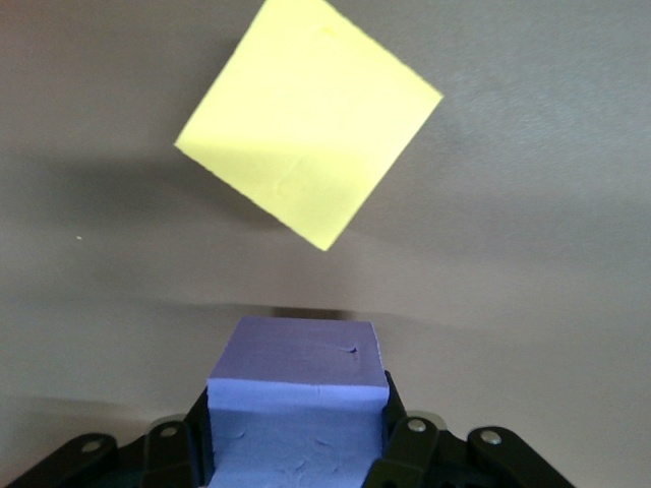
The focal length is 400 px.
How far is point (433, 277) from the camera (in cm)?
19.5
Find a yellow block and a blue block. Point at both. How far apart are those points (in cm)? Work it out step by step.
Yellow block: pixel (310, 112), depth ≈ 12.0 cm
Blue block: pixel (299, 388), depth ≈ 12.3 cm
Difference across the image ≈ 8.6 cm
Depth difference = 12.3 - 12.0 = 0.3 cm
Distance = sqrt(difference across the image^2 + depth difference^2) = sqrt(8.6^2 + 0.3^2) = 8.6 cm
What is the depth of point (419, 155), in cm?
18.2
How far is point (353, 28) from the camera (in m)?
0.115
